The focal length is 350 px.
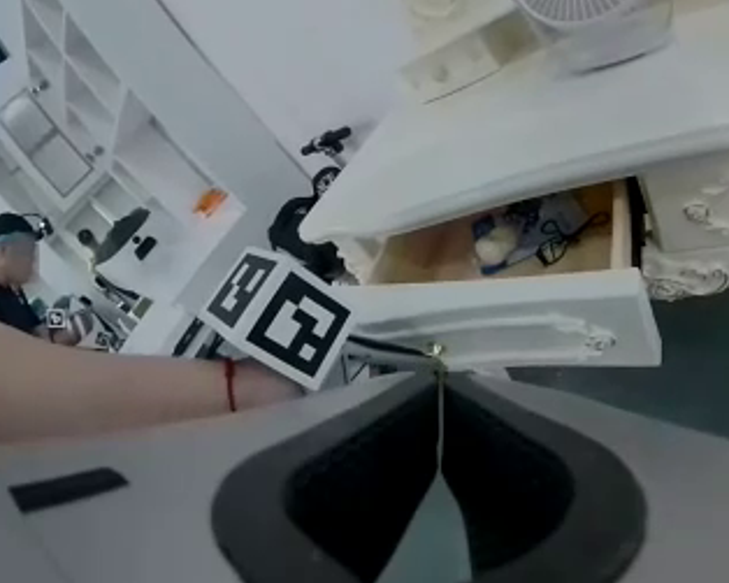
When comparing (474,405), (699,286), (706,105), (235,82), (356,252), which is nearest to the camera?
(474,405)

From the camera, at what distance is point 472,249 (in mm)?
464

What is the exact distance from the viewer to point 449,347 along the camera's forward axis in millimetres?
357

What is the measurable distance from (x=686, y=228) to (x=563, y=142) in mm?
149

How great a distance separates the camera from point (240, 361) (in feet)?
0.810

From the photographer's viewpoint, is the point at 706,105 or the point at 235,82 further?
the point at 235,82

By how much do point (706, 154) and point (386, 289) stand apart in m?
0.317

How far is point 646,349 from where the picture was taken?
8.75 inches

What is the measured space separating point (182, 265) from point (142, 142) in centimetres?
70.9

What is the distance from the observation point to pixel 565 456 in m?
0.064

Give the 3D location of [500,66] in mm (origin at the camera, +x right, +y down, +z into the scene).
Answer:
(202, -350, 443)

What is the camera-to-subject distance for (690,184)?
19.7 centimetres

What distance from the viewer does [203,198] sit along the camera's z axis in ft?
5.353

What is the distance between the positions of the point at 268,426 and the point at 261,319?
0.151 m

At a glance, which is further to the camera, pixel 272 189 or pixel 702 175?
pixel 272 189

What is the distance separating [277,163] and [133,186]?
3.398 ft

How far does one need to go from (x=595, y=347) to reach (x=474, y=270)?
21.3 centimetres

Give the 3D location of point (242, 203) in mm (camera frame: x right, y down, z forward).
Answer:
(-389, -263, 1088)

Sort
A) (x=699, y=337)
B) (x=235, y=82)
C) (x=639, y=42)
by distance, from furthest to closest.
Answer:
(x=235, y=82), (x=699, y=337), (x=639, y=42)

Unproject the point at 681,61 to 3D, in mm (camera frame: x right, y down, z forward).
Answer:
(285, -201, 189)

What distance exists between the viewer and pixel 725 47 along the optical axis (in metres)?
0.154

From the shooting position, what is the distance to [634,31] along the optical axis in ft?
0.689

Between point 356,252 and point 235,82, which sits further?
point 235,82
